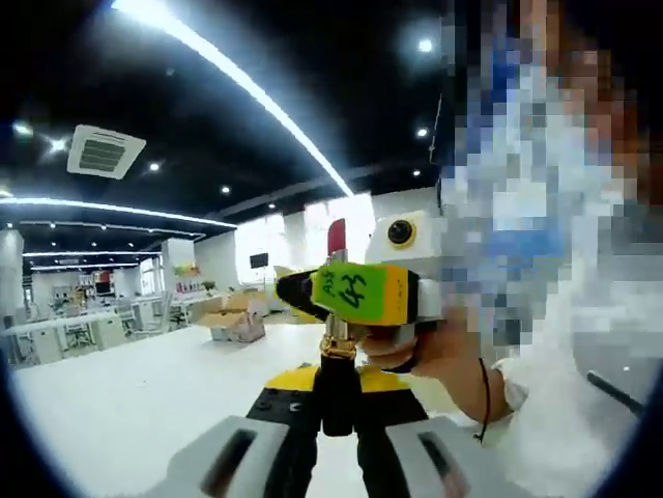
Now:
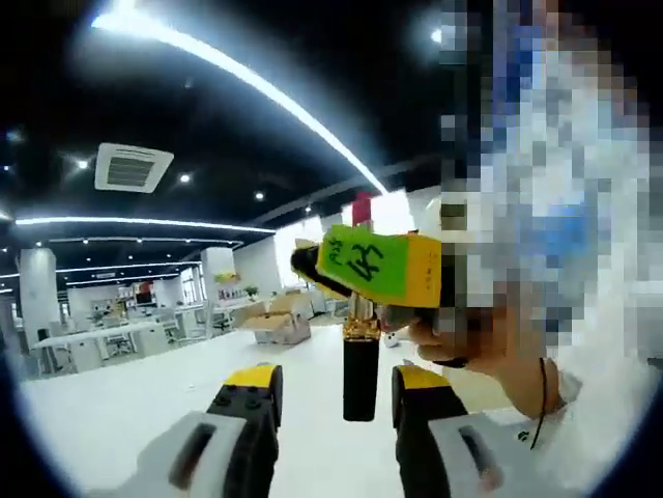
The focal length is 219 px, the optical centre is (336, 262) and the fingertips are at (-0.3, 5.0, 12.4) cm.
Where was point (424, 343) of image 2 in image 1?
[377, 354]
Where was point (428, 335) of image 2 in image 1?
[384, 347]
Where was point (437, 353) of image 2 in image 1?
[387, 361]
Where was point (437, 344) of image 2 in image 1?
[389, 354]
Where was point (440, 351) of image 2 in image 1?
[391, 359]
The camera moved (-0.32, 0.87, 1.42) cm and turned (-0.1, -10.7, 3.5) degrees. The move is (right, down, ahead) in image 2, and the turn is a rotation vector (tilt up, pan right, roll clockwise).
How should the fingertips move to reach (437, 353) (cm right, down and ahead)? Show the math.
In image 1: (387, 361)
Lens distortion: too large to triangulate
Estimated depth ~ 15.7 cm
Right of the camera ~ 8.4 cm
Down from the camera ~ 7.6 cm
Offset = (right, down, depth) - fingertips = (8.4, 7.6, 15.7) - (-0.3, 5.0, 12.4) = (8.7, 2.6, 3.3) cm
Between the fingers? no
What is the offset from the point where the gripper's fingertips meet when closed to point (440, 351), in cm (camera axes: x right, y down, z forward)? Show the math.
In image 1: (391, 359)
Lens distortion: too large to triangulate
Estimated depth ~ 15.5 cm
Right of the camera ~ 8.6 cm
Down from the camera ~ 7.3 cm
Offset = (right, down, depth) - fingertips = (8.6, 7.3, 15.5) - (-0.3, 5.0, 12.4) = (8.9, 2.3, 3.1) cm
Between the fingers? no
